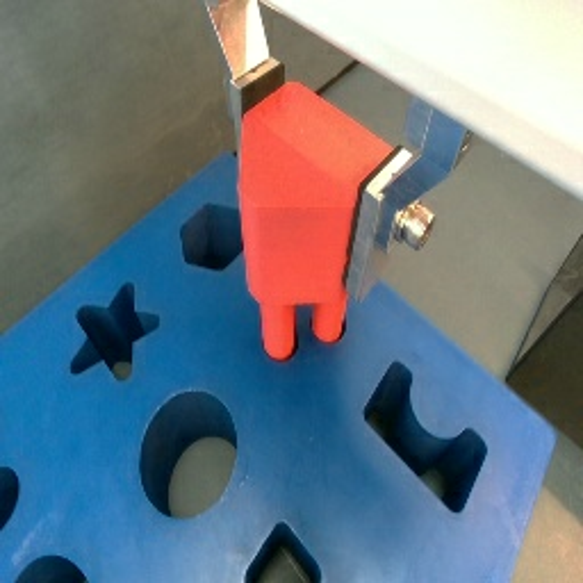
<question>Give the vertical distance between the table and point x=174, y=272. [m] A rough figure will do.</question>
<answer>~0.05 m</answer>
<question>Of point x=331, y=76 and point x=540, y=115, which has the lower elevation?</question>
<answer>point x=331, y=76</answer>
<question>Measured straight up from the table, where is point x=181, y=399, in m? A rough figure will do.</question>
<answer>~0.04 m</answer>
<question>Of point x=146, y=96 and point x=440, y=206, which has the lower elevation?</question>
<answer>point x=440, y=206</answer>
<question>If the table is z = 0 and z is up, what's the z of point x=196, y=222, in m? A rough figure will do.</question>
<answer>~0.04 m</answer>
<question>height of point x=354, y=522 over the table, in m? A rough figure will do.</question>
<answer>~0.05 m</answer>
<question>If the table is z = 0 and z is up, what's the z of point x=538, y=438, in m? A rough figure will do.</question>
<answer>~0.05 m</answer>
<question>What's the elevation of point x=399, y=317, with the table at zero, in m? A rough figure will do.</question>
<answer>~0.05 m</answer>
